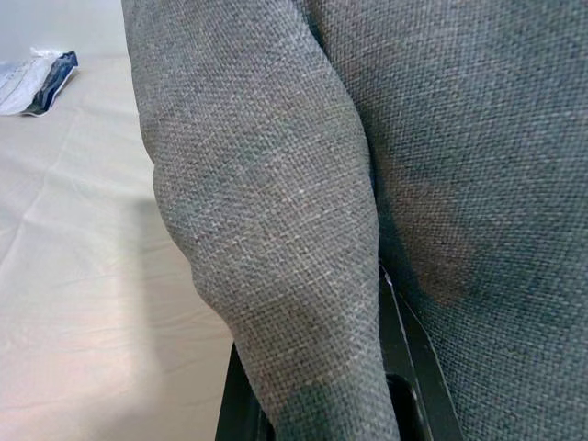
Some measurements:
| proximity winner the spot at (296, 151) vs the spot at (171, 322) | The spot at (296, 151) |
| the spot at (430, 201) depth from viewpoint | 2.7 inches |
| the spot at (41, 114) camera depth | 20.5 inches |
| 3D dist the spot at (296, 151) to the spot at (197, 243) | 0.9 inches |
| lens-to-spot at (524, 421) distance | 2.6 inches |
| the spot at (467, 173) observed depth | 2.5 inches |
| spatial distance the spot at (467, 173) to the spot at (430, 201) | 0.3 inches |
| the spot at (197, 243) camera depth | 2.5 inches |
